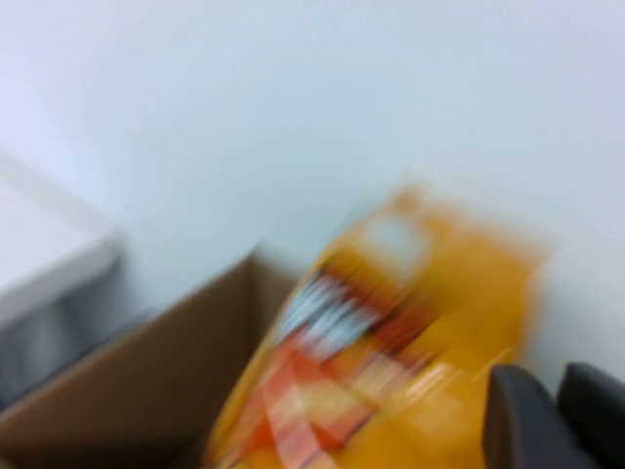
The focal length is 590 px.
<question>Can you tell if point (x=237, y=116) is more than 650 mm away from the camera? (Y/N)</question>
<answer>N</answer>
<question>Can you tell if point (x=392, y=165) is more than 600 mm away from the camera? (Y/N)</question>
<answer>N</answer>
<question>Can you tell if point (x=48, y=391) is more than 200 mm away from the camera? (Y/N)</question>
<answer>Y</answer>
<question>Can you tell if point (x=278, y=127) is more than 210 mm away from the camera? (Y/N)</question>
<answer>Y</answer>
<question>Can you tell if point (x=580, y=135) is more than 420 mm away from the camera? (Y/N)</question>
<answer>N</answer>
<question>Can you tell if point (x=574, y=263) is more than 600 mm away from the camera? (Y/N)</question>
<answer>N</answer>
